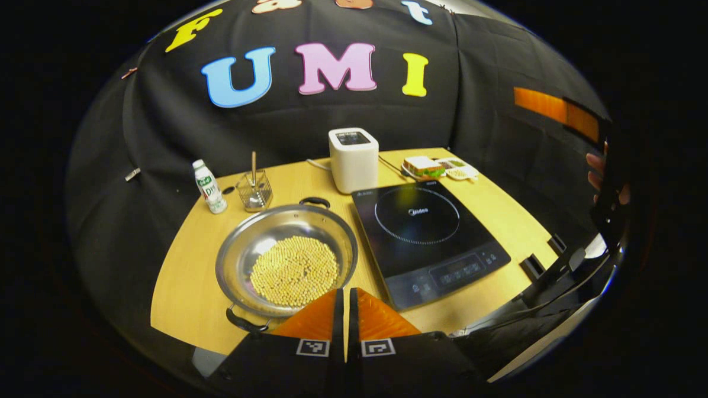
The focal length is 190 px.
### What's the camera depth reading for the black induction cooktop seen at [426, 235]?
34.7 cm

### depth from camera for the steel pot seen at [287, 259]
36.5 cm

### Calculate the distance from the small bottle seen at [209, 187] to the surface at [319, 220].
38.3 cm

### What distance is the white boxy appliance seen at [353, 158] from the camera at?
50.4 cm

### The small tray seen at [459, 170] to the stick seen at [254, 164], how far?
69.7 cm

